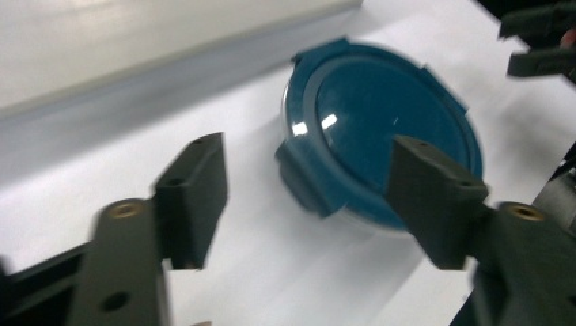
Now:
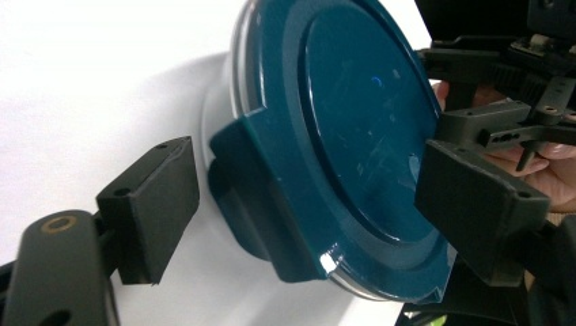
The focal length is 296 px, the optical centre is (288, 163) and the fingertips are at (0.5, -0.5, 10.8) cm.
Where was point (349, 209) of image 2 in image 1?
[361, 185]
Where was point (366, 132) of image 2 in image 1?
[373, 139]
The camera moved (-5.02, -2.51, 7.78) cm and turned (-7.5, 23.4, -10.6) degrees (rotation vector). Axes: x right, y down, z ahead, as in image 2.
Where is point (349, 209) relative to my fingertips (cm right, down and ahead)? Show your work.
Same point in image 1: (361, 185)
Lens distortion: small
Without the rotation = (361, 185) rotated by (7.5, -23.4, 10.6) degrees = (237, 147)
Shift in x = 237 - 349 = -112 px
Pixels from centre = 237 - 288 = -51 px
Depth = (focal length * move right - pixels from centre * move ahead) / shift = (296 * (-5.02) - (-51) * 7.78) / (-112) = (-1485.92 - (-396.78)) / (-112) = -1089.14 / (-112) = 9.7 cm
Right of the camera = (x - centre x) * depth / focal length = (349 - 288) * 9.7 / 296 = 2.0 cm
Down from the camera = (y - centre y) * depth / focal length = (209 - 163) * 9.7 / 296 = 1.5 cm
Offset = (right, down, depth) - fingertips = (2.0, 1.5, 9.7) - (0.5, -0.5, 10.8) = (1.5, 2.0, -1.1) cm
Between the fingers? maybe
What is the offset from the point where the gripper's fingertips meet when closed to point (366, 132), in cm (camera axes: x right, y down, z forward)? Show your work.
Same point in image 1: (373, 139)
Lens distortion: small
Without the rotation = (373, 139) rotated by (7.5, -23.4, 10.6) degrees = (257, 105)
Shift in x = 257 - 366 = -109 px
Pixels from centre = 257 - 288 = -31 px
Depth = (focal length * move right - pixels from centre * move ahead) / shift = (296 * (-5.02) - (-31) * 7.78) / (-109) = (-1485.92 - (-241.18)) / (-109) = -1244.74 / (-109) = 11.4 cm
Right of the camera = (x - centre x) * depth / focal length = (366 - 288) * 11.4 / 296 = 3.0 cm
Down from the camera = (y - centre y) * depth / focal length = (132 - 163) * 11.4 / 296 = -1.2 cm
Offset = (right, down, depth) - fingertips = (3.0, -1.2, 11.4) - (0.5, -0.5, 10.8) = (2.5, -0.7, 0.6) cm
Between the fingers? maybe
